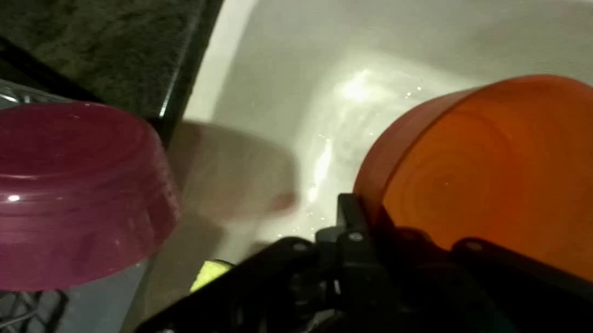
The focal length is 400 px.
From the viewpoint of this photo, the bowl wall at x=519, y=178 is 8.2 inches away.
In this image, the depth of the spot at pixel x=63, y=134 is roughly 7.9 inches.
The bowl wall at x=519, y=178 and the spot at pixel x=63, y=134 are 9.2 inches apart.
The z-distance from the camera to the spot at pixel x=140, y=39 is 13.8 inches.
